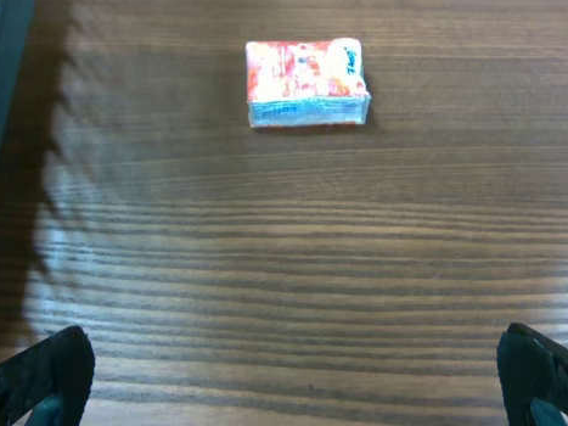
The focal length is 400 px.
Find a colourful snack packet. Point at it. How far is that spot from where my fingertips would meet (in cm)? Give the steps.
Where the fingertips would meet: at (295, 347), depth ≈ 9.5 cm
Colourful snack packet: at (305, 74), depth ≈ 23.8 cm
Ahead = object depth − fingertip depth = 23.8 − 9.5 = 14.3 cm
Right of the fingertips ≈ 0.5 cm
Down from the fingertips ≈ -11.4 cm
Total distance = √(ahead² + right² + down²) = √(14.3² + 0.5² + (-11.4)²) = 18.3 cm
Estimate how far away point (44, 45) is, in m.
0.282
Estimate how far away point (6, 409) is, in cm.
6.8
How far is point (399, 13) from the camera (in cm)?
31.2
